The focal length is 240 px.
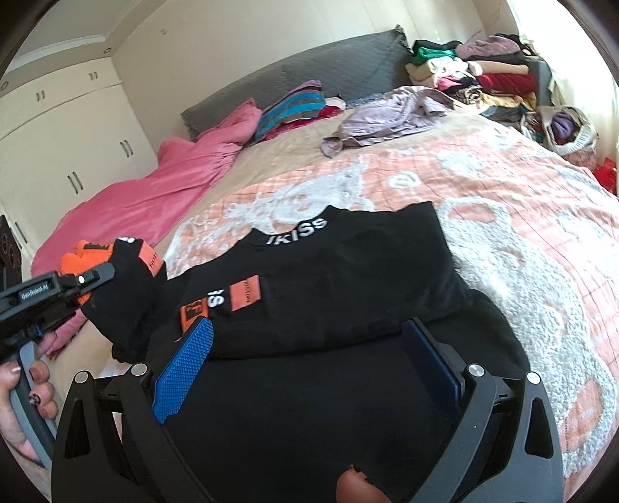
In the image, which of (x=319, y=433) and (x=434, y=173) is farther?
(x=434, y=173)

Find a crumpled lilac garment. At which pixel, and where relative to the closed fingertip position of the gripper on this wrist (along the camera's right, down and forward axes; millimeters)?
(391,116), offset (267, -479, 510)

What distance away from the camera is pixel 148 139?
7.054 ft

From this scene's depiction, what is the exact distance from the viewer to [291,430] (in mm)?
139

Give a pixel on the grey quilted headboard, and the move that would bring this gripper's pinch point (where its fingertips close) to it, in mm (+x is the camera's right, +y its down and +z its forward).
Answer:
(310, 74), offset (15, -1475, 1377)

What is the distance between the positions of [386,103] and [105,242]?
1.035 meters

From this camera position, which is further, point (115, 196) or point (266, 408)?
point (115, 196)

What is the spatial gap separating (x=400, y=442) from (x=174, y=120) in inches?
114.09

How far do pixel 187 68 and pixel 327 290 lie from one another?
8.860 ft

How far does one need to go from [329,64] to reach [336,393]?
6.768 ft

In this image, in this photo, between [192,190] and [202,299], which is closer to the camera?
[202,299]

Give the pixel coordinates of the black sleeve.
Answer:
(128, 298)

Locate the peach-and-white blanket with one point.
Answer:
(522, 240)

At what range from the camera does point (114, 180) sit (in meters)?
1.724

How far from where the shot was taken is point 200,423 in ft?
0.530

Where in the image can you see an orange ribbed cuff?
(76, 263)

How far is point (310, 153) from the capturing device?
0.785m

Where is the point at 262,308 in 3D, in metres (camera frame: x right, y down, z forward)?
(-0.051, 0.061, 0.256)

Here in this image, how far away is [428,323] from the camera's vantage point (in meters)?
0.174

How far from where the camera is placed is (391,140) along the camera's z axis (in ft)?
1.979

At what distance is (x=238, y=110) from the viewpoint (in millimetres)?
1675

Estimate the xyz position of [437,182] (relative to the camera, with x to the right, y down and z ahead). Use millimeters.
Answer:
(219, -121, 345)

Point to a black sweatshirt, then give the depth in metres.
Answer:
(348,271), 0.252 metres
